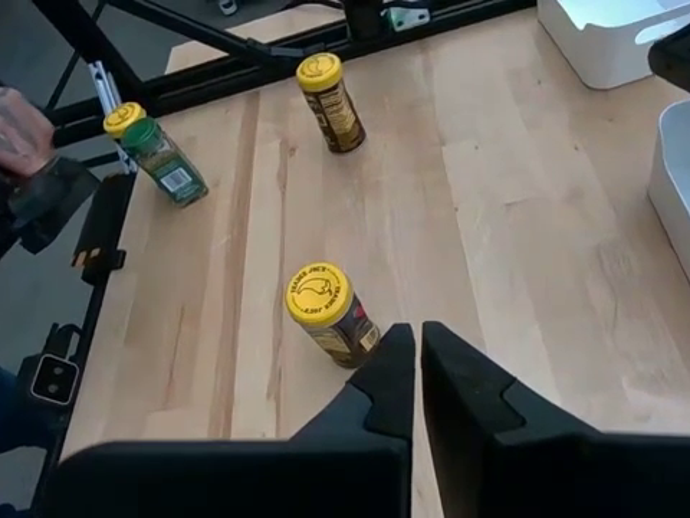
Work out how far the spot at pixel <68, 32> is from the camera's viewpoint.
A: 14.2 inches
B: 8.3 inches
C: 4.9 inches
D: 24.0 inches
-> D
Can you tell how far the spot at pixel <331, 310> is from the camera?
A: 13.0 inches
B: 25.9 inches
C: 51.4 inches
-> A
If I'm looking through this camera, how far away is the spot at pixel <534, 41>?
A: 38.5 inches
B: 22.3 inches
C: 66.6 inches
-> B
